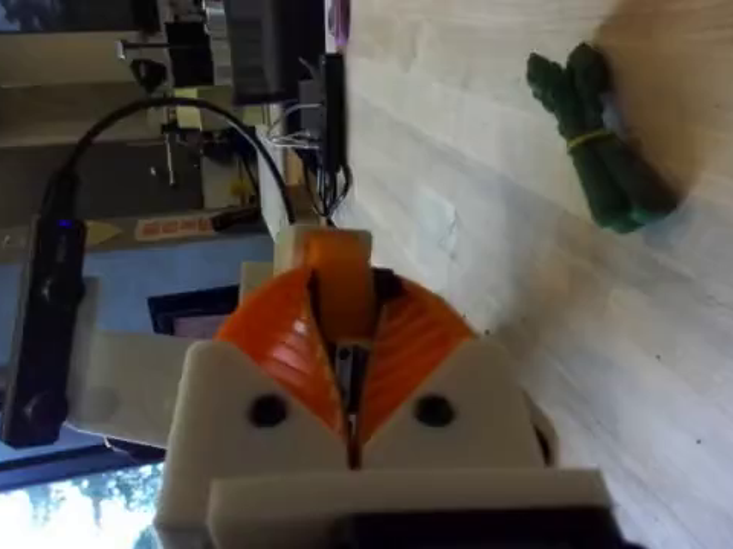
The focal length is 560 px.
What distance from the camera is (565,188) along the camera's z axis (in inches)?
13.42

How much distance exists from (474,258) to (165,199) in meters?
4.40

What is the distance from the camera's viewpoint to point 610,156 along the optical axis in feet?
0.90

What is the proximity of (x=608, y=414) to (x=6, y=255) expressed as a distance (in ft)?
13.00

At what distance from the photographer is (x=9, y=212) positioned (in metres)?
3.91

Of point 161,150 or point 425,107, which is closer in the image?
point 425,107

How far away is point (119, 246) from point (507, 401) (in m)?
3.92

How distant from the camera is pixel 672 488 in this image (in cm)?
28.7

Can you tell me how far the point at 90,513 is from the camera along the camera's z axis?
3357 mm

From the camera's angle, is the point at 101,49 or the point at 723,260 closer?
the point at 723,260

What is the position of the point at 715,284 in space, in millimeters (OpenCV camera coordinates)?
(153, 4, 253)

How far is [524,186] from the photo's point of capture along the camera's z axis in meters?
0.38

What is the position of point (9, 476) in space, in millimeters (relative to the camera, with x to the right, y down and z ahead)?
(-2164, 1231, 3307)

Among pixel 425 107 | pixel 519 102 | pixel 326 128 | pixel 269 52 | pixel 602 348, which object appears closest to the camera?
pixel 602 348

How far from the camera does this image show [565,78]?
294 mm

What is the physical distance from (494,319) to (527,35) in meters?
0.20

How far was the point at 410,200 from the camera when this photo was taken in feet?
1.91

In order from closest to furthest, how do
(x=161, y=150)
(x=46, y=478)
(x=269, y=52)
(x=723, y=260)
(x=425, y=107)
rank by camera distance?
1. (x=723, y=260)
2. (x=425, y=107)
3. (x=269, y=52)
4. (x=46, y=478)
5. (x=161, y=150)

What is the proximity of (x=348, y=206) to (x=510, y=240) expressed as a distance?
43.6cm

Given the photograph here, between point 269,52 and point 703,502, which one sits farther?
point 269,52

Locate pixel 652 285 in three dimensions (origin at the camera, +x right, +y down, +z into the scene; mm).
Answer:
(142, 6, 285)

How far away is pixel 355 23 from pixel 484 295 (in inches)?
17.16

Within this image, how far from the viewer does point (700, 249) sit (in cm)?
25.7
